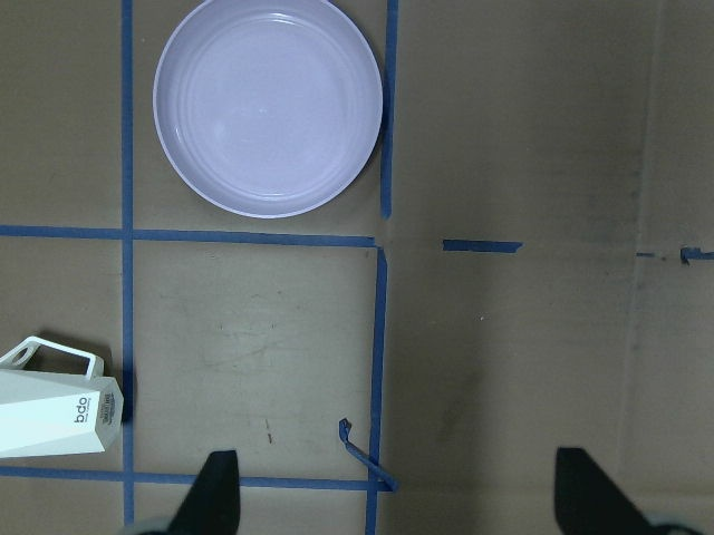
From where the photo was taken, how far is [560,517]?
14.3cm

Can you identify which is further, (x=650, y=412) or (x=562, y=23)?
(x=650, y=412)

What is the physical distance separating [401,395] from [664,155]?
1.094ft

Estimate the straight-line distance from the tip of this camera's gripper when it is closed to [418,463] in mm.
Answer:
373

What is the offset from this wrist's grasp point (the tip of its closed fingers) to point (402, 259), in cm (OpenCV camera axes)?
(2.6, -6.6, 32.6)

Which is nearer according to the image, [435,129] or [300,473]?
[435,129]

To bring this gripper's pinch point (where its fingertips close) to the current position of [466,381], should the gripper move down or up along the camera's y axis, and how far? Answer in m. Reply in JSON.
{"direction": "down", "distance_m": 0.053}

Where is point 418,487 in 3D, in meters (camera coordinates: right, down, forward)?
(0.056, 0.218, 0.508)

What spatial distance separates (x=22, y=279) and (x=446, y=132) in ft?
1.390

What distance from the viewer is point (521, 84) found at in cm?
47.0

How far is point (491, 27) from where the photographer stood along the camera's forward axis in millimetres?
465

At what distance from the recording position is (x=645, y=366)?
0.496m

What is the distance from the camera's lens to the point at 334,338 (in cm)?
49.4

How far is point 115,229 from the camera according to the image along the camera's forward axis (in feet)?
1.591

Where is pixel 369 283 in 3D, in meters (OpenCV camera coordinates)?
(0.008, 0.016, 0.489)

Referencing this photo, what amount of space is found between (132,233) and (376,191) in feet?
0.765

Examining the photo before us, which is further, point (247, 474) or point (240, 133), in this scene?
point (247, 474)

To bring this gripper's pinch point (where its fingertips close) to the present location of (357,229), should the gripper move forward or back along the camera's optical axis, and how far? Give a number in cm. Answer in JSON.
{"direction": "forward", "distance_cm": 32.3}

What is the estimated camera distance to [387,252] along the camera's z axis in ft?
1.595

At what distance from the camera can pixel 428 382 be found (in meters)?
0.498

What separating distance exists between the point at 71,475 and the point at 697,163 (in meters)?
0.672

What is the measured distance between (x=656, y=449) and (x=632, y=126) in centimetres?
31.3

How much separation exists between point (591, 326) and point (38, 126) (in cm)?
55.2

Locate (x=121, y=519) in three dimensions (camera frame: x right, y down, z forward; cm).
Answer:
(-24.0, 25.3, 51.3)

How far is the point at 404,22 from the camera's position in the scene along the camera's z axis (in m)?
0.465
